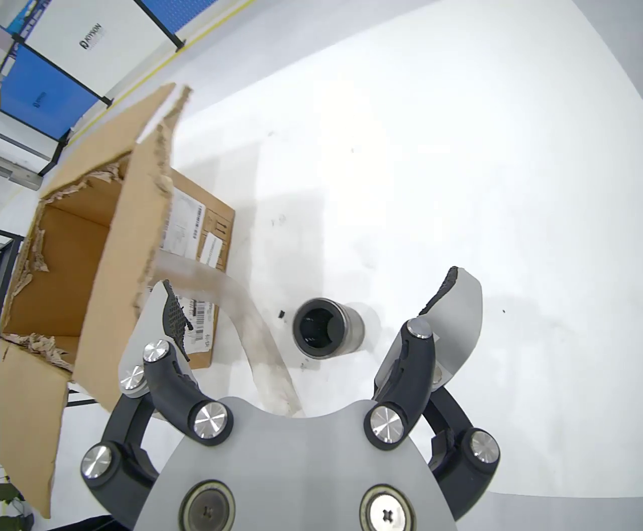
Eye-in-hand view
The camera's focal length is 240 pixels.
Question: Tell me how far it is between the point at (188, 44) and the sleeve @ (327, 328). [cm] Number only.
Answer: 339.2

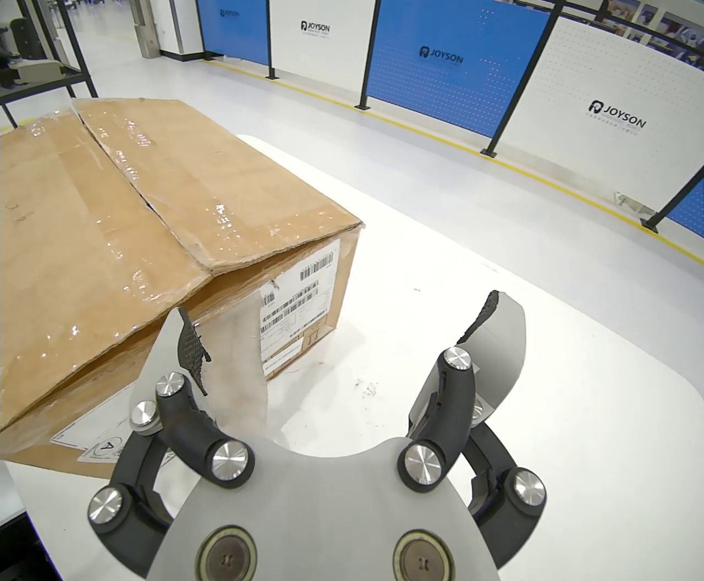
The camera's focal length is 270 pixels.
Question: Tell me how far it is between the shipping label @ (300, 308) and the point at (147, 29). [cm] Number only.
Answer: 520.8

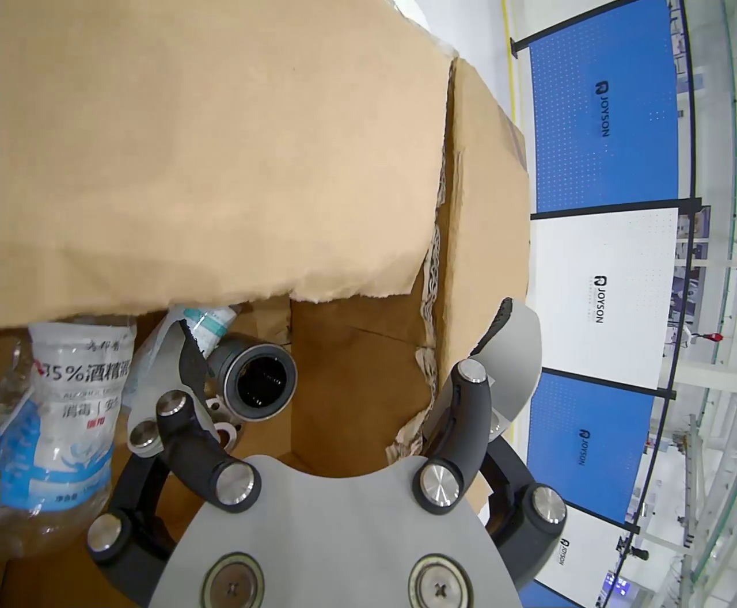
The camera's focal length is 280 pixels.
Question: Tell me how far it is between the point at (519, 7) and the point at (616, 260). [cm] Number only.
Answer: 224.3

